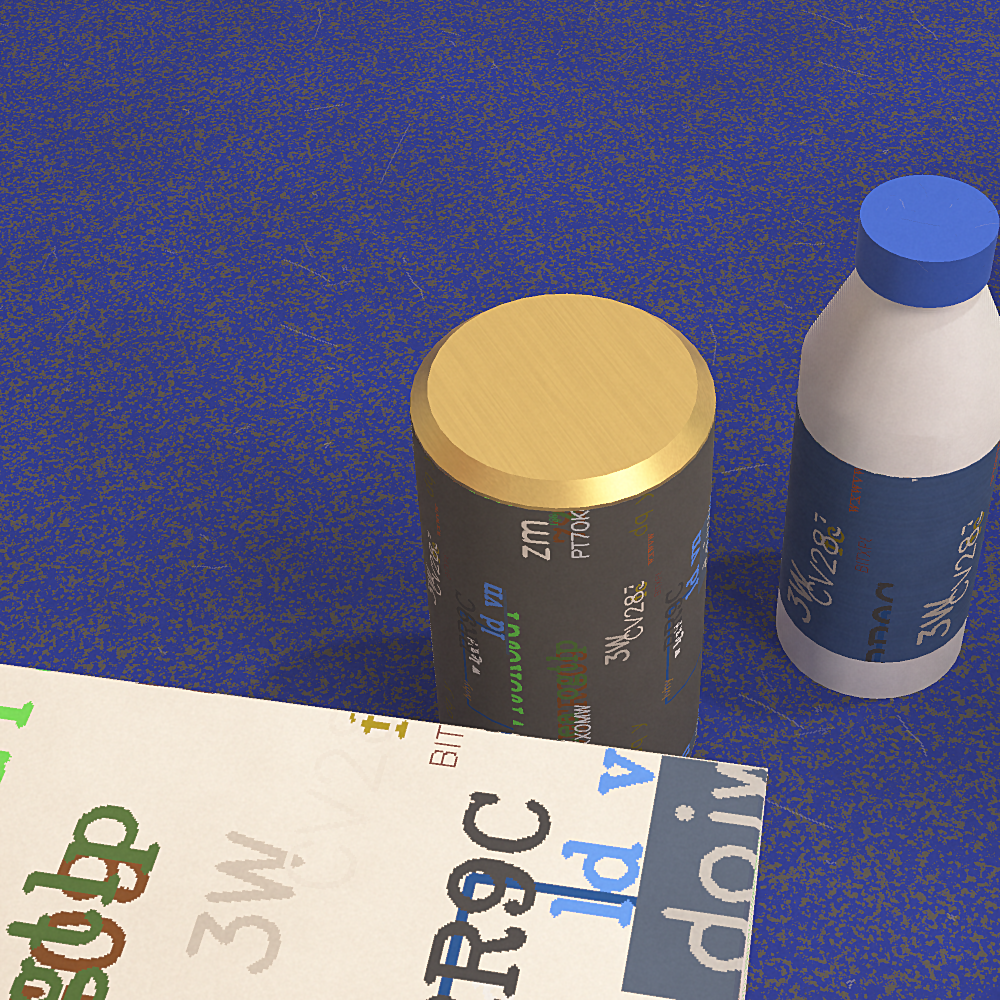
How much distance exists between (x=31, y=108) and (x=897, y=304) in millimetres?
383

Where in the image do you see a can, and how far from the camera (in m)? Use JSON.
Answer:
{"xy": [566, 521], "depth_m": 0.421}

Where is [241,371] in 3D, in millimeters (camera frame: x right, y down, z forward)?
(-79, -39, 623)

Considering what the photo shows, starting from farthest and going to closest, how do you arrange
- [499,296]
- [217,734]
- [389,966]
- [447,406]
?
1. [499,296]
2. [447,406]
3. [217,734]
4. [389,966]

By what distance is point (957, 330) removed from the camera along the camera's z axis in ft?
1.48

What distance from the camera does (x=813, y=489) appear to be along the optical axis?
1.603 ft

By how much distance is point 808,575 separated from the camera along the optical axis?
50.9cm

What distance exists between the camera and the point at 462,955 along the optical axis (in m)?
0.30

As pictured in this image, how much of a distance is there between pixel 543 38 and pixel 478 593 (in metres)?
0.35

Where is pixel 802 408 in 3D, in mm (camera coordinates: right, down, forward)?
(71, -22, 481)

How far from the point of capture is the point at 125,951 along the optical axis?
0.30 metres

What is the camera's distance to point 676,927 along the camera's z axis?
299 mm

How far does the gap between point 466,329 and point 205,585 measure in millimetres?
149

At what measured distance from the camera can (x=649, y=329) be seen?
44.8 centimetres

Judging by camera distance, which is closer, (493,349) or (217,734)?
(217,734)

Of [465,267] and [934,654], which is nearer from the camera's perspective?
[934,654]

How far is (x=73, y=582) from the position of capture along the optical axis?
1.859 ft

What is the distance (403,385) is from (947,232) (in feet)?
0.71
